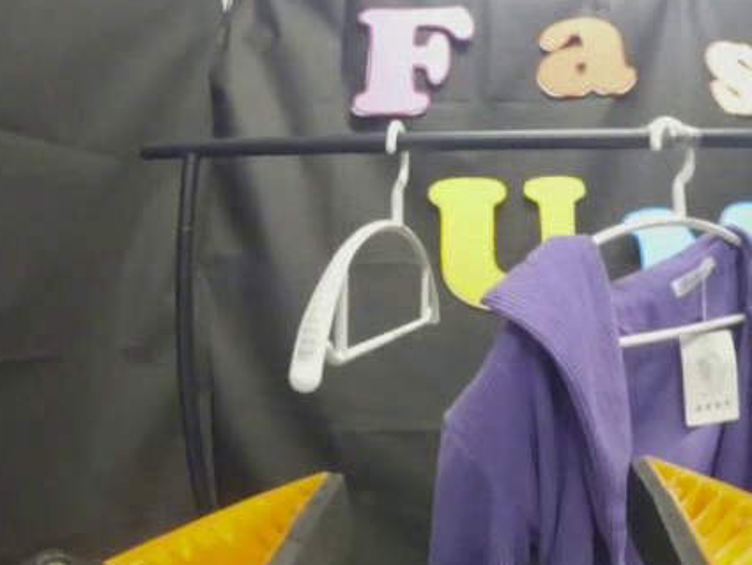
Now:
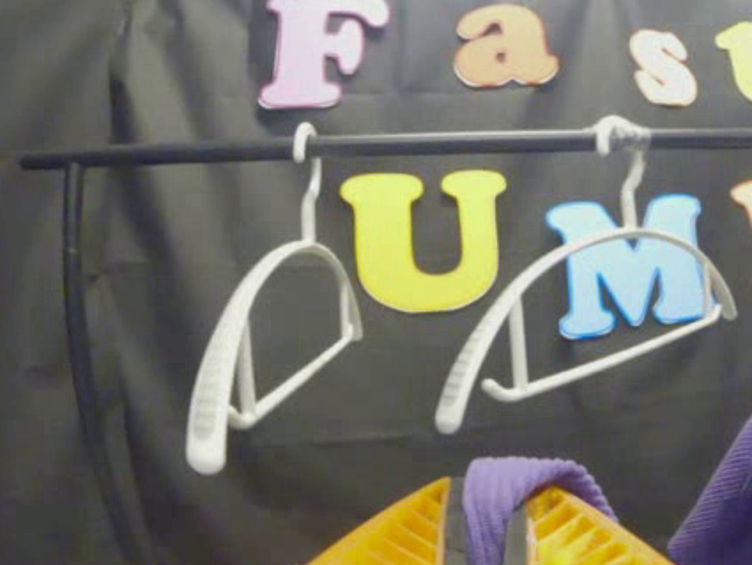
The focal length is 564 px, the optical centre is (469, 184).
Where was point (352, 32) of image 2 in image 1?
[440, 44]
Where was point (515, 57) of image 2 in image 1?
[595, 68]
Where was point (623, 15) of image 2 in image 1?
[699, 27]
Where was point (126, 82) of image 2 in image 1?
[226, 88]
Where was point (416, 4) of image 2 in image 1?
[500, 18]
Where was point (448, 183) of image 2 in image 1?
[530, 188]
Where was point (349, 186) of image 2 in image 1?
[436, 190]
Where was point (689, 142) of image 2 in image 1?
[739, 141]
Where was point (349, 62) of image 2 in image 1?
[437, 73]
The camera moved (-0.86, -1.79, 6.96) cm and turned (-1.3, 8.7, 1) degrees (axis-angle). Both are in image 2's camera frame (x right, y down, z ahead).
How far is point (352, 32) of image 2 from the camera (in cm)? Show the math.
Match in image 1: (440, 44)
Lens distortion: too large to triangulate
Estimated depth: about 120.5 cm
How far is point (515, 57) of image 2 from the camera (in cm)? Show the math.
Match in image 1: (595, 68)
Lens distortion: too large to triangulate
Estimated depth: about 117.6 cm
